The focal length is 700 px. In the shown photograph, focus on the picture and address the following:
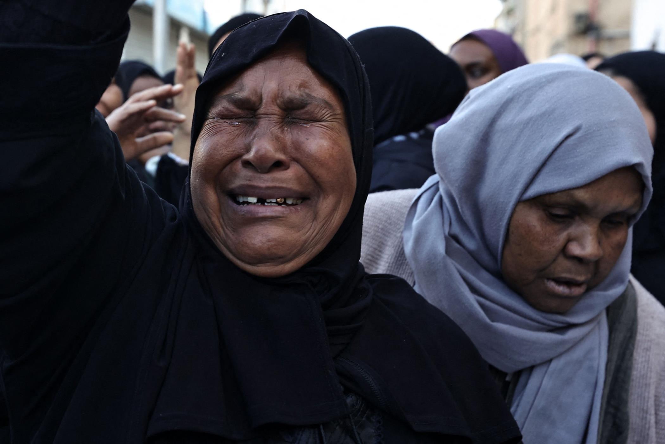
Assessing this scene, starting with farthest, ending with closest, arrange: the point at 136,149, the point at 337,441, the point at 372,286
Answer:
the point at 136,149, the point at 372,286, the point at 337,441

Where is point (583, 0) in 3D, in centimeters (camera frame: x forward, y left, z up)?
(1541, -554, 488)

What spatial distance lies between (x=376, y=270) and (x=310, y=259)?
0.95 meters

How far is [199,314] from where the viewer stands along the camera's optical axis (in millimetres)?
1597

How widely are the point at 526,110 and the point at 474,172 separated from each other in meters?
0.28

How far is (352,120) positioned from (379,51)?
1991 mm

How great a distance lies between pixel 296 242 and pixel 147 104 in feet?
5.95

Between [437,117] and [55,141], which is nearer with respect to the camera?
[55,141]

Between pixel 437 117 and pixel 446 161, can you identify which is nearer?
pixel 446 161

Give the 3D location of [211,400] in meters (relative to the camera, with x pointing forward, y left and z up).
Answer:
(1.48, 0.26, -0.38)

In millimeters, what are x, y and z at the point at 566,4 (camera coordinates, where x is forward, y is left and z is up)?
(15672, -5253, 4877)

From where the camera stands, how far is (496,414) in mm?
1848

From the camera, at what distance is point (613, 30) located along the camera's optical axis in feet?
48.0

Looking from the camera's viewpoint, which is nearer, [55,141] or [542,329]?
[55,141]

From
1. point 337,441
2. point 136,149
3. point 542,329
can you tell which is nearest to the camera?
point 337,441

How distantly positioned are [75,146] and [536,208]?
1519mm

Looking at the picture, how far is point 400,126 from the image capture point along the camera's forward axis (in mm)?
3590

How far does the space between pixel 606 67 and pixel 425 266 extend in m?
2.05

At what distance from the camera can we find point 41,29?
4.18 feet

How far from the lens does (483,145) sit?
96.5 inches

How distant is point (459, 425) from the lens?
5.56 ft

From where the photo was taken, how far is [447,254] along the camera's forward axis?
2.53m

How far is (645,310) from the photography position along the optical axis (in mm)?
2555
